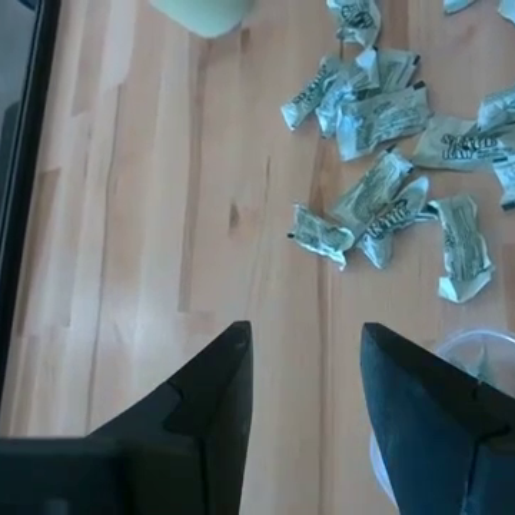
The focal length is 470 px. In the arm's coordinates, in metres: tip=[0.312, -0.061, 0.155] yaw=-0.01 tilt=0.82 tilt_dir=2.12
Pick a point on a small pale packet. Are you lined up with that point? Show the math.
Small pale packet: at (459, 149)
Going straight down, the gripper lands at: (436, 380)
Gap right in the image ≈ 0.029 m
Gap up in the image ≈ 0.116 m
Image right, in the arm's axes = (cos(yaw), sin(yaw)) = (cos(-0.01), sin(-0.01)) = (1.000, -0.010)
Image up, in the arm's axes = (-sin(yaw), cos(yaw)) = (0.010, 1.000)
Move = gap right * image right + gap up * image up = 0.029 * (1.000, -0.010) + 0.116 * (0.010, 1.000) = (0.030, 0.116) m
Target = tip + move = (0.312, -0.061) + (0.030, 0.116) = (0.342, 0.055) m
Distance to move = sqrt(0.030^2 + 0.116^2) = 0.120 m
Lined up (within 0.02 m)? 0.120 >= 0.02, so no
